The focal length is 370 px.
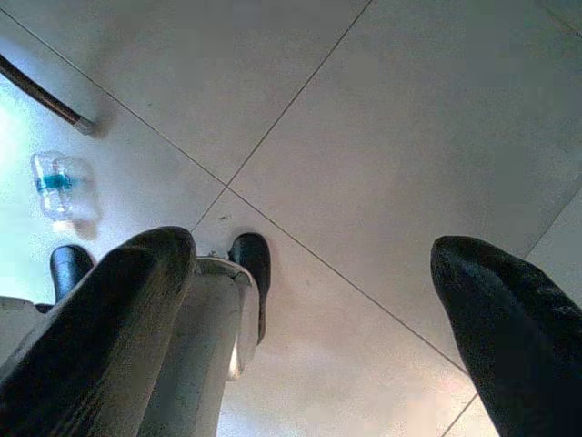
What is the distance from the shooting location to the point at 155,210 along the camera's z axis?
623 mm

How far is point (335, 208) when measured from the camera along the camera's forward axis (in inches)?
24.31

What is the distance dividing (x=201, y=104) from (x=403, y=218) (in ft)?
1.266

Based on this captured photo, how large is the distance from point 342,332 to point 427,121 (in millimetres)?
381

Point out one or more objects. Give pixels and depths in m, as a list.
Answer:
- tiled floor (381, 118): 0.609 m

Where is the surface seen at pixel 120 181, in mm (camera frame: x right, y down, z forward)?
(-288, -55, 620)

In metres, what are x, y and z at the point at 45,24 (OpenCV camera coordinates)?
(-0.410, -0.316, 0.613)

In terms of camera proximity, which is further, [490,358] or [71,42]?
[71,42]

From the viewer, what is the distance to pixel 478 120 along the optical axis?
607mm

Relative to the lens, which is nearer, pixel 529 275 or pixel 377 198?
pixel 529 275

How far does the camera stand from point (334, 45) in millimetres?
607

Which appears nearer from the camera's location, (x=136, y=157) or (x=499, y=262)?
(x=499, y=262)

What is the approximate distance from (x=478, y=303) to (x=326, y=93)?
0.576 metres

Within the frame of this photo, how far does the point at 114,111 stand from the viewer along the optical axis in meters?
0.615

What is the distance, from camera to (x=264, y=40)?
60.7 cm

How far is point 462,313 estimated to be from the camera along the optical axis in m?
0.084

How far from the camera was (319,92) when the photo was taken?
61.0 centimetres

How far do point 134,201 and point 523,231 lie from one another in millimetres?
656
